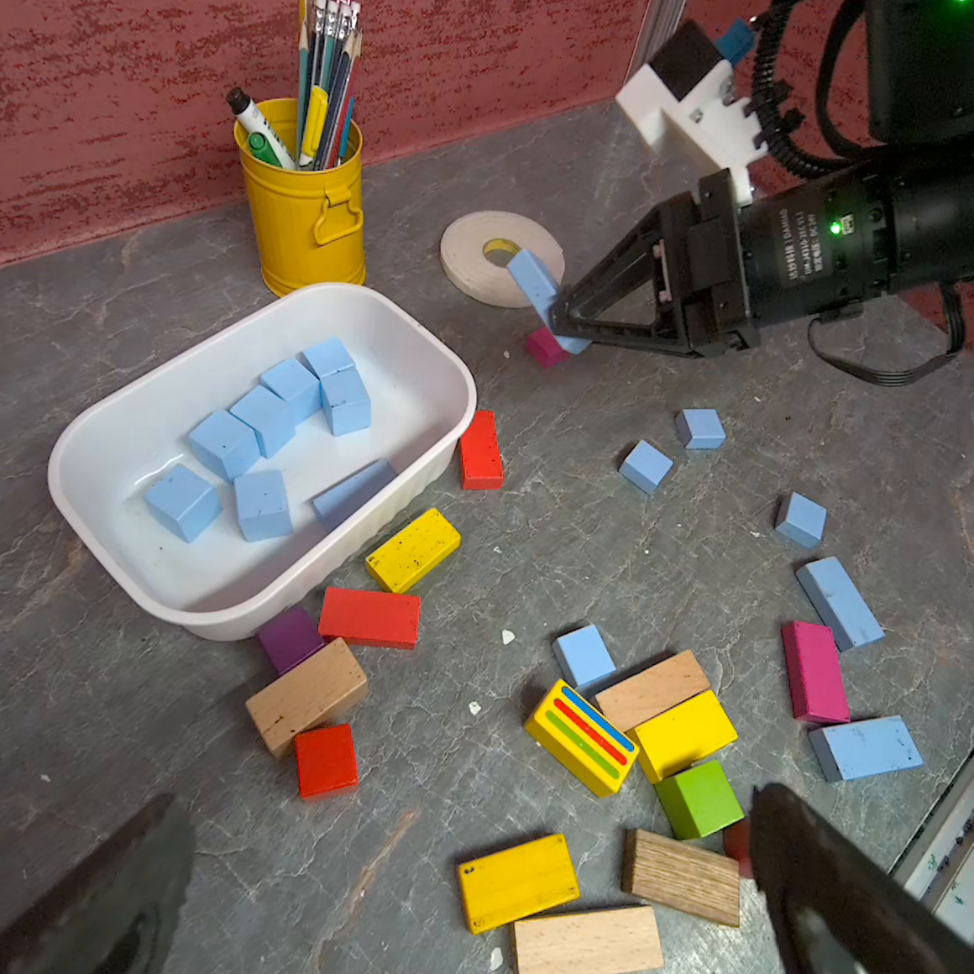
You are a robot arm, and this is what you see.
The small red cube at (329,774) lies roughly 227 millimetres from the fingertips.
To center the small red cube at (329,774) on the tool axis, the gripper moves 73 millimetres left and 165 millimetres down.
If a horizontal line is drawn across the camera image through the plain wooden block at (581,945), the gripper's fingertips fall above it.
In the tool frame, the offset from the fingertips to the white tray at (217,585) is 161 millimetres left, 123 millimetres down and 234 millimetres forward.
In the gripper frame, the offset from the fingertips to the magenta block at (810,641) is 230 millimetres right, 168 millimetres down and 237 millimetres forward.
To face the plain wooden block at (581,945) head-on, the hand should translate 55 millimetres right and 229 millimetres down.
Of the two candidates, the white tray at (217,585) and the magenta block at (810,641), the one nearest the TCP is the white tray.
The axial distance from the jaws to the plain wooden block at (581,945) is 95 millimetres.
